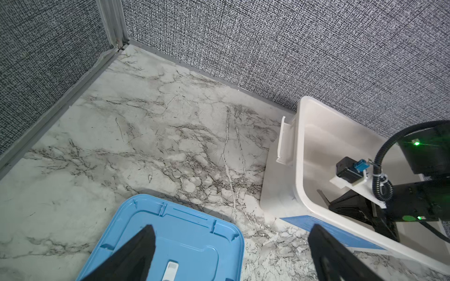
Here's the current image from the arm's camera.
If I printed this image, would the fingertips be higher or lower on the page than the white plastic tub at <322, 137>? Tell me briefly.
In the image, the fingertips appear lower than the white plastic tub at <322, 137>.

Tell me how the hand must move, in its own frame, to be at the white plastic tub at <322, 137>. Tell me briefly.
Shift 24.3 centimetres right, 8.2 centimetres down and 31.3 centimetres forward.

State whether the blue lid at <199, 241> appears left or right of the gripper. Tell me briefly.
It's left for the blue lid at <199, 241>.

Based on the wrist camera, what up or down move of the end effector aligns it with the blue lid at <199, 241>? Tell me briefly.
Looks like 20.5 centimetres down.

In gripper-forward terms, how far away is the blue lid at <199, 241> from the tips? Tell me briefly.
Approximately 13.1 centimetres.

